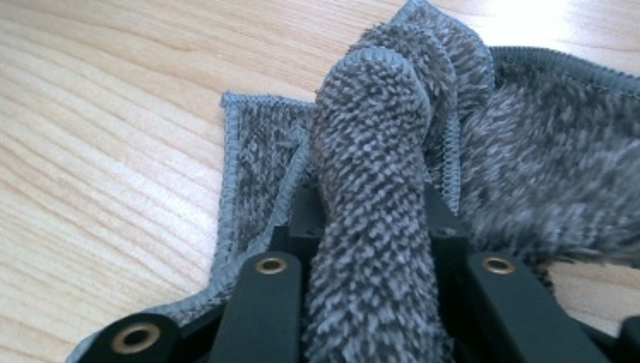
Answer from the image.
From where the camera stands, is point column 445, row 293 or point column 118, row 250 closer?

point column 445, row 293

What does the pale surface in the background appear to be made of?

Wood or wood-effect laminate

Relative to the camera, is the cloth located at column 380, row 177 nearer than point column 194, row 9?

yes

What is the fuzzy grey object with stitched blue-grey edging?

It is a plush cloth, similar to a cleaning cloth or small towel.

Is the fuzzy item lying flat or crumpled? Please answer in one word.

Crumpled

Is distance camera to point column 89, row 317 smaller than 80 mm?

no

